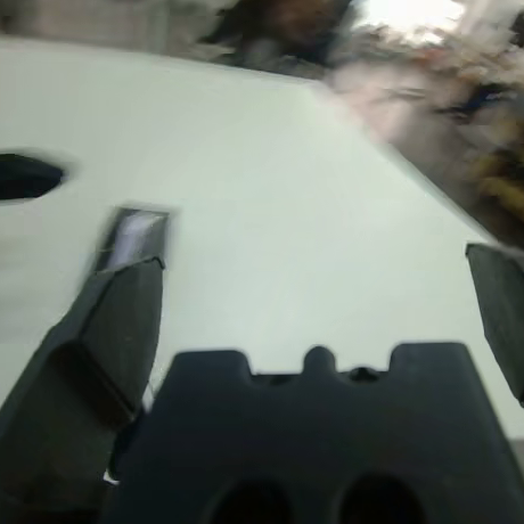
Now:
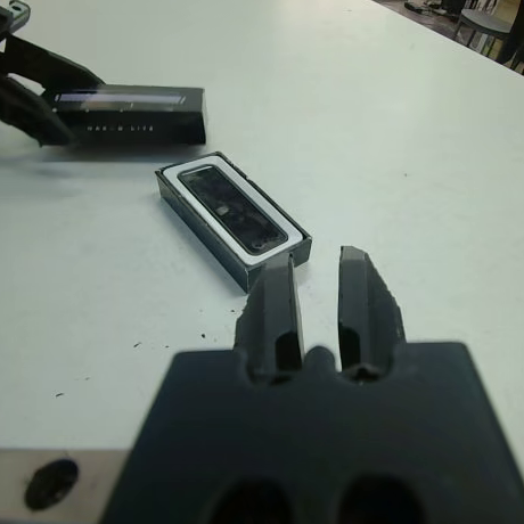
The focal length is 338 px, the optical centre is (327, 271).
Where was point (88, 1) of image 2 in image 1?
[79, 101]
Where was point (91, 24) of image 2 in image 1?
[72, 130]
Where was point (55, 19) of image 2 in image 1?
[37, 119]
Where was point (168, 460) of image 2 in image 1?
on the gripper
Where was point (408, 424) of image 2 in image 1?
on the gripper
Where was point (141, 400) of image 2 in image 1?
out of view
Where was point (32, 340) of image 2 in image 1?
out of view
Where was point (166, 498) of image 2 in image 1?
on the gripper
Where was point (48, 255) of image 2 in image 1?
out of view
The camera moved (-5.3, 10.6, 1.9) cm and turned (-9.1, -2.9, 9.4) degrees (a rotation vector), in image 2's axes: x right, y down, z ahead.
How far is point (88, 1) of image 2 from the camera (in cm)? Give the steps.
In image 1: (79, 101)
Lens distortion: too large to triangulate
Depth by eye ≈ 45.1 cm
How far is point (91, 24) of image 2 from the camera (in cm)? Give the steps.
In image 1: (72, 130)
Lens distortion: too large to triangulate
Depth by eye ≈ 40.5 cm
